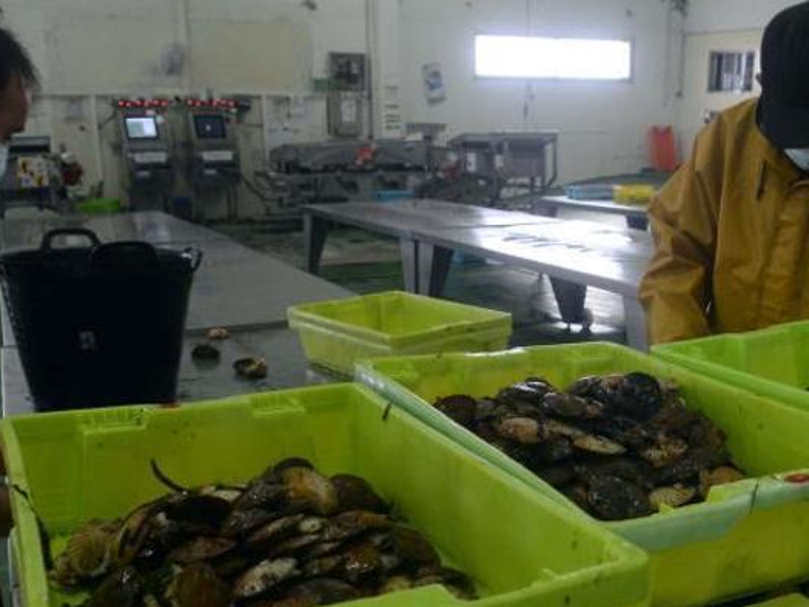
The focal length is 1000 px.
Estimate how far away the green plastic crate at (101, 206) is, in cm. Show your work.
Endpoints: (75, 206), (121, 206)
Real span ~ 39.4 cm
Apparent span = 121 - 75 = 46 px
Distance from the camera = focal length * real span / apparent span = 1000 * 39.4 / 46 = 856.5 cm
